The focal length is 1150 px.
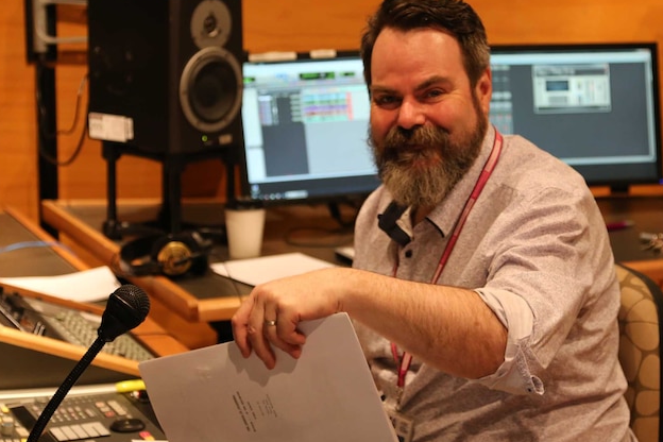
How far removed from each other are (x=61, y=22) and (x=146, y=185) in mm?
513

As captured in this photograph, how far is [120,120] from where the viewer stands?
2775 mm

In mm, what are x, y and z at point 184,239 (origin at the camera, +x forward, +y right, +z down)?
(2567, -329, 41)

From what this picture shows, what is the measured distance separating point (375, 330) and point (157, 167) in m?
1.94

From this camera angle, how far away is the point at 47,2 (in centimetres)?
307

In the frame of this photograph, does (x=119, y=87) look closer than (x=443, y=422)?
No

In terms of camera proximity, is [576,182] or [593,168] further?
[593,168]

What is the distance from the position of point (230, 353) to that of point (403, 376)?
52cm

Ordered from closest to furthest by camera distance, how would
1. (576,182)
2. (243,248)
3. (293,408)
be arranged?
1. (293,408)
2. (576,182)
3. (243,248)

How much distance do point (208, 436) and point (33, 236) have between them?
1654 mm

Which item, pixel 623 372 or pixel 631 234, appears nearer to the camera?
pixel 623 372

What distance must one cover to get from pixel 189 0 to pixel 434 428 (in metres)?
1.29

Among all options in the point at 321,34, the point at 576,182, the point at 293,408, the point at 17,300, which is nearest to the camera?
the point at 293,408

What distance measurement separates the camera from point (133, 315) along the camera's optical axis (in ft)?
3.98

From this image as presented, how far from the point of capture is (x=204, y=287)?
250 cm

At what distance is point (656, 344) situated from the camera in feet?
6.06

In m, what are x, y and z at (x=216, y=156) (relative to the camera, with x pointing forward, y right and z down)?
(2.82, -0.28, -0.16)

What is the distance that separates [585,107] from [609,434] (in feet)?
5.32

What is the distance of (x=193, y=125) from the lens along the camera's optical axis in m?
2.69

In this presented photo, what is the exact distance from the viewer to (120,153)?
9.32 feet

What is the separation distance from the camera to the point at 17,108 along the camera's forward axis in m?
3.16

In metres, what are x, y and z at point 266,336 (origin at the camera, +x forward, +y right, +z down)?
(1.31, -0.07, 0.13)

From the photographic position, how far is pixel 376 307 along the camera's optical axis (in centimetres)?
140
